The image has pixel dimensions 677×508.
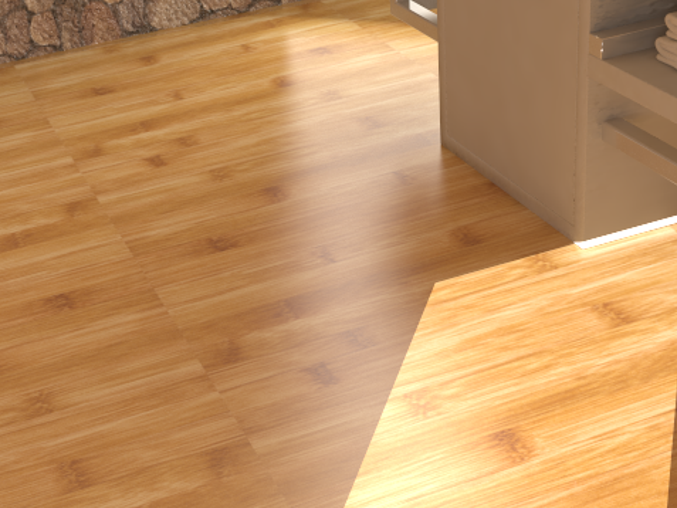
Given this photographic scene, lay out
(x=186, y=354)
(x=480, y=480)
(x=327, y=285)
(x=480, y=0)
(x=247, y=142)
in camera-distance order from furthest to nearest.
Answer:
(x=247, y=142)
(x=480, y=0)
(x=327, y=285)
(x=186, y=354)
(x=480, y=480)

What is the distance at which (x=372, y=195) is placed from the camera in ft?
7.64

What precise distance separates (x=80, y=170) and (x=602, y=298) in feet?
3.54

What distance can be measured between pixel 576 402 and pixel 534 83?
598 millimetres

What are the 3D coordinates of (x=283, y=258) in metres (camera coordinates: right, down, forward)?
(-0.09, 0.01, 2.14)

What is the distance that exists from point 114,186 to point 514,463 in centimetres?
109

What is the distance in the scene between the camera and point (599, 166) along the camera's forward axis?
205 cm

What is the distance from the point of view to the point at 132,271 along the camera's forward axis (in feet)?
6.99

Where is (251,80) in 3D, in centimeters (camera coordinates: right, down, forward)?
(-20, -40, 287)

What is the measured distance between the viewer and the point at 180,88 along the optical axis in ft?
9.34

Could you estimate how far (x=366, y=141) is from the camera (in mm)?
2536

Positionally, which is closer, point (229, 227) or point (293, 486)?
point (293, 486)

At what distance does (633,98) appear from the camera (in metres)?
1.87

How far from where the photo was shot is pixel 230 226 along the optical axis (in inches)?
88.7

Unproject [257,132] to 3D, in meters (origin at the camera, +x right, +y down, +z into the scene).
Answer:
(-0.17, -0.25, 2.61)

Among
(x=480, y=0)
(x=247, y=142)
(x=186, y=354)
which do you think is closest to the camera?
(x=186, y=354)

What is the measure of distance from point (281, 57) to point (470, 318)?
1.22 meters

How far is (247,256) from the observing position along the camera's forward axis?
215 cm

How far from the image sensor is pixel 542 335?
1.90 meters

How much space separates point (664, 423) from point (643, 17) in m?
0.63

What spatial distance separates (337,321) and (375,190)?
44 cm

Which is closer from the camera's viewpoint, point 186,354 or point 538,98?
point 186,354
